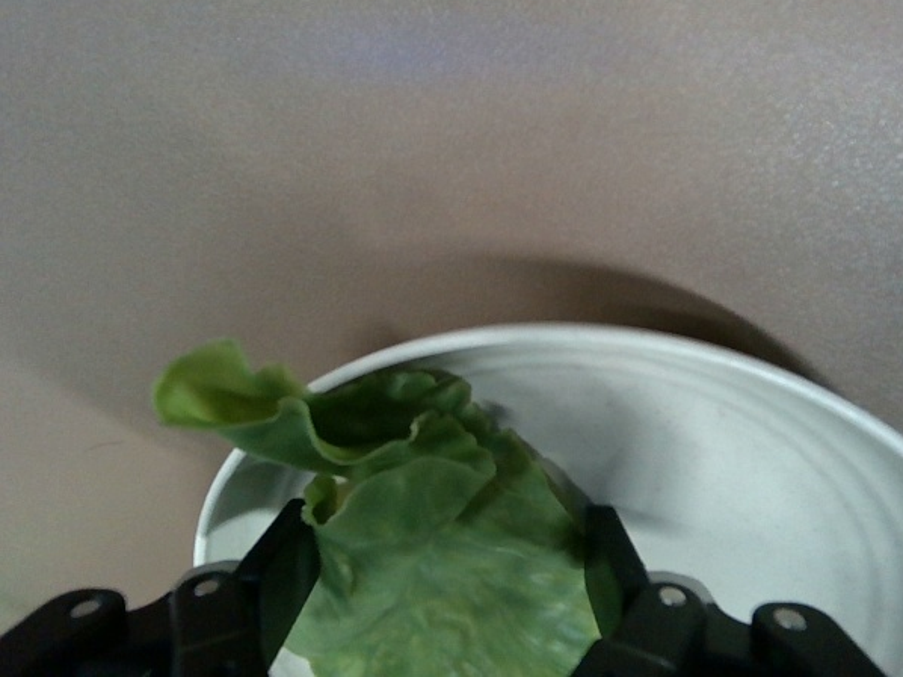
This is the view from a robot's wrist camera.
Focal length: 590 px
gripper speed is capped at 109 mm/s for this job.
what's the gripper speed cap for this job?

109 mm/s

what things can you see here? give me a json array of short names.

["lettuce", "plate", "gripper fingers", "table surface"]

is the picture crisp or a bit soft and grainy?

a bit soft and grainy

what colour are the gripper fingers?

the gripper fingers are black.

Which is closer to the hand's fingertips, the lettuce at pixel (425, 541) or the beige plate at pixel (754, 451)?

The lettuce

